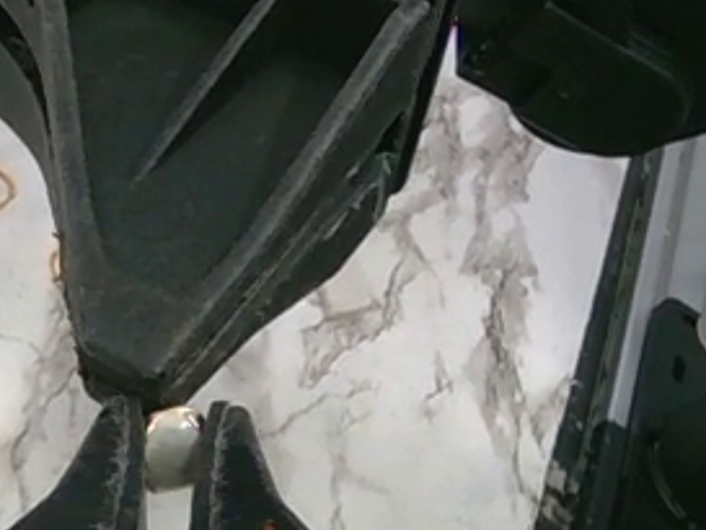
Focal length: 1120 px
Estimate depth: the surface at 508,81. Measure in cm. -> 29
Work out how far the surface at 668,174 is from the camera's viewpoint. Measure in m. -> 0.66
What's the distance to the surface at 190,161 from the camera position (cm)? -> 17
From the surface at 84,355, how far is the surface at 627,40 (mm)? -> 176
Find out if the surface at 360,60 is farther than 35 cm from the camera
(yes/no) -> no
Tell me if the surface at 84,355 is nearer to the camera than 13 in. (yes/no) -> yes
